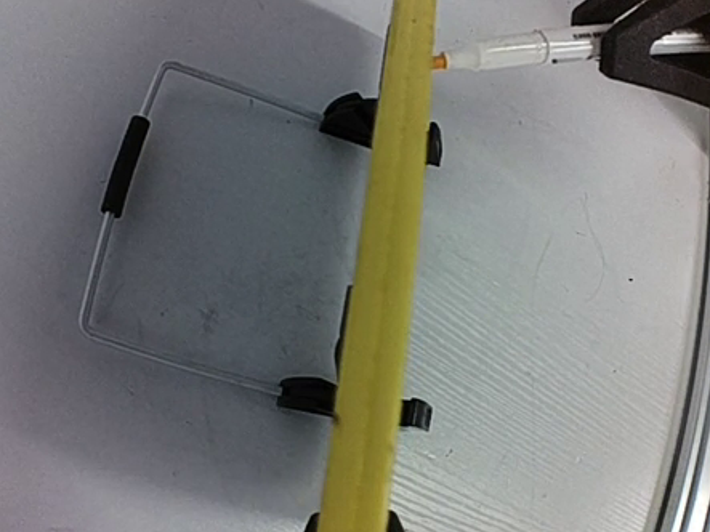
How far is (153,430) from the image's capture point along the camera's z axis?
8.87 inches

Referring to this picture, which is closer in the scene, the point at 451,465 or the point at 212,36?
the point at 451,465

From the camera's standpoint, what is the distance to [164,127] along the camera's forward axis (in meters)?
0.275

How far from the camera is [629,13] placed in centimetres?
12.8

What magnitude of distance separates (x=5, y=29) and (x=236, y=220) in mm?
187

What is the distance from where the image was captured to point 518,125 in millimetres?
379

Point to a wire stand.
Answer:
[125,169]

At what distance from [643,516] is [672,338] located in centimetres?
14.0

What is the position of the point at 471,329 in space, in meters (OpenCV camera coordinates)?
(0.067, 0.036, 0.306)

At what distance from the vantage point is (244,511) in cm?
22.9

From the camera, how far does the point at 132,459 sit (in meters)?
0.218

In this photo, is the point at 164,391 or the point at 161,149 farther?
the point at 161,149

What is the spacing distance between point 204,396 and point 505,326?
0.177m

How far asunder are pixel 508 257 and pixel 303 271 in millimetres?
135

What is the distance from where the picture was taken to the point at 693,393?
361 millimetres

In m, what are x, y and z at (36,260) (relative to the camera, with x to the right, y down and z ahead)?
(-0.150, -0.002, 0.228)

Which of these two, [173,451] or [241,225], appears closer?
[173,451]

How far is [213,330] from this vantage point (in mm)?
251
